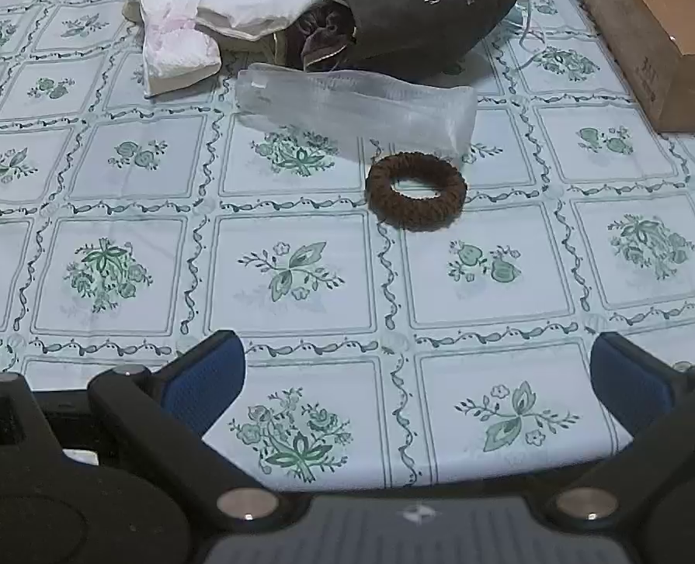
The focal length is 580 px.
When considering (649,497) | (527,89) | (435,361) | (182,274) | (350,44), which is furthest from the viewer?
(527,89)

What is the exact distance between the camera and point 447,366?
0.267 m

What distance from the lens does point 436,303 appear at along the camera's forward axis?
28.6 centimetres

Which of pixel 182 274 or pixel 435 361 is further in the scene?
pixel 182 274

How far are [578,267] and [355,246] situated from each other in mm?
120

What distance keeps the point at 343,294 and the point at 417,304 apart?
0.037 m

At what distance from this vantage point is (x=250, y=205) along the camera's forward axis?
32.1cm

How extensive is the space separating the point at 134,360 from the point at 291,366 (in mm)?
78

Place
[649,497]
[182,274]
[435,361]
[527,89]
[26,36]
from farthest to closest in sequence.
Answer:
[26,36]
[527,89]
[182,274]
[435,361]
[649,497]

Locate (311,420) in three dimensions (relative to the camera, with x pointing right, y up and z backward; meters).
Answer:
(-0.017, -0.062, -0.254)

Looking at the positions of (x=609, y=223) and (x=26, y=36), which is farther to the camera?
(x=26, y=36)

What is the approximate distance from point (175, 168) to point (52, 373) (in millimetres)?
144

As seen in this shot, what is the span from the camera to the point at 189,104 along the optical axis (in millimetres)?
373

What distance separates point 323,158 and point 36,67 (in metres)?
0.275

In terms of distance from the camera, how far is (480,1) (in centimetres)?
31.9

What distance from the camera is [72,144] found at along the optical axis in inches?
13.95

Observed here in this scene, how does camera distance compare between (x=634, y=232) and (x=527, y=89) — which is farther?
(x=527, y=89)

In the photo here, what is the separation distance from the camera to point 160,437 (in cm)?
8.1

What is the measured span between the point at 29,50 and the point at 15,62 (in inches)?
0.67

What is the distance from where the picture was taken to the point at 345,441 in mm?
249

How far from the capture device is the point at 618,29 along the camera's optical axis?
1.253ft

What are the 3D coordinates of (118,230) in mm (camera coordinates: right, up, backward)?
(-132, 26, -314)

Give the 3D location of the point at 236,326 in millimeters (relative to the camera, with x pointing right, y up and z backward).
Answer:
(-55, -22, -282)
